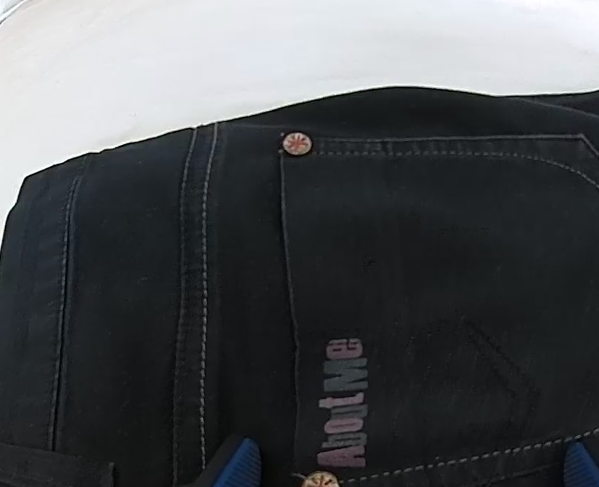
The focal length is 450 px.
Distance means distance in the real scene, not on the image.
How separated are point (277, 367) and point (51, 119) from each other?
0.284 meters

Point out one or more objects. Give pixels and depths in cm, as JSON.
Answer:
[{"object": "white bed", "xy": [265, 30], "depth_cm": 31.6}]

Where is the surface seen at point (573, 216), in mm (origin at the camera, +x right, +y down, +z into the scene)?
(89, -12, 127)

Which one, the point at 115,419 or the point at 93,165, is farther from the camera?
the point at 93,165

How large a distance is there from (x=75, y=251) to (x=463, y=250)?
0.437 ft

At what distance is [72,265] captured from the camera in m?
0.146

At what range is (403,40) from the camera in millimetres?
277

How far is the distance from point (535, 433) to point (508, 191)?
7.9 cm

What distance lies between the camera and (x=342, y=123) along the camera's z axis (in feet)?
0.545

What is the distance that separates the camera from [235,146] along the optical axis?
0.166 meters

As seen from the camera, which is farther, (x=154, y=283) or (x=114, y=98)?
(x=114, y=98)

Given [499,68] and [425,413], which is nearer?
[425,413]

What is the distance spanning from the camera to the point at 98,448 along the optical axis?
0.111m

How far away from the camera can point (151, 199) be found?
15.7cm

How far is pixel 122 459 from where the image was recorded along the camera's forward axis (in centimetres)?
10.9

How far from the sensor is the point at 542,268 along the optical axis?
119mm

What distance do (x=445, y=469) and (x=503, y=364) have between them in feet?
0.109

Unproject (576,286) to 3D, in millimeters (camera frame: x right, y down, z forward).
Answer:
(83, 11, 115)
